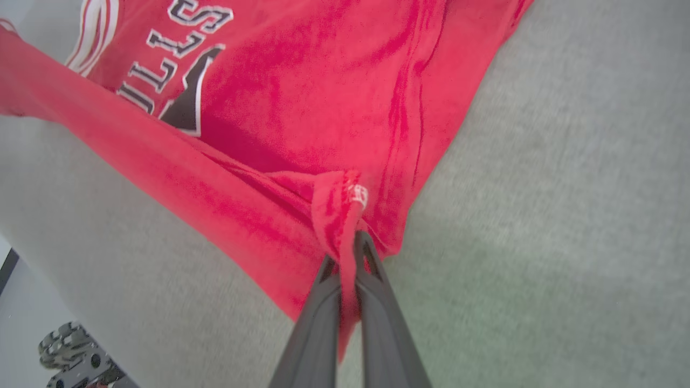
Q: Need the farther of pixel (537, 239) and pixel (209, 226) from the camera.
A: pixel (209, 226)
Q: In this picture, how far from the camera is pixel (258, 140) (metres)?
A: approximately 0.177 m
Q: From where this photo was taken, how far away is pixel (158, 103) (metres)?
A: approximately 0.205 m
